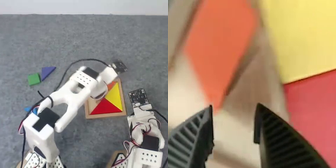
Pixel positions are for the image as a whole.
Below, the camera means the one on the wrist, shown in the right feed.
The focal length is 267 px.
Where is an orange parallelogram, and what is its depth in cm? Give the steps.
Pixel: (221, 30)
Opposite edges: (193, 17), (250, 38)
Size in pixels = √((250 - 193)² + (38 - 17)²) = 61 px
Real size ≈ 2.6 cm
Distance = focal length × real size / size in pixels = 267 × 2.6 / 61 = 11.4 cm
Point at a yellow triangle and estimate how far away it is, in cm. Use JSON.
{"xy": [324, 19], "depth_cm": 11.2}
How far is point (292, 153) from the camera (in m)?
0.093
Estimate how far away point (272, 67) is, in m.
0.121
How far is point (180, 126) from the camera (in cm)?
10.5
